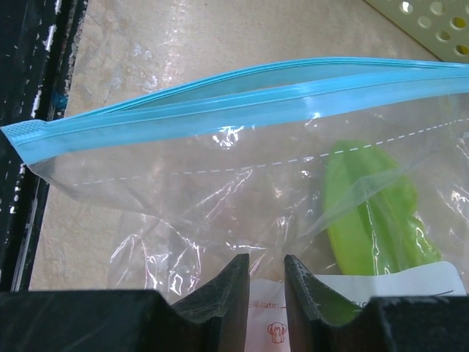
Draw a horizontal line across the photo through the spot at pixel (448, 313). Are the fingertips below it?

No.

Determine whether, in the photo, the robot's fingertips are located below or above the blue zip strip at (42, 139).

Below.

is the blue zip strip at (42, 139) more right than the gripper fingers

No.

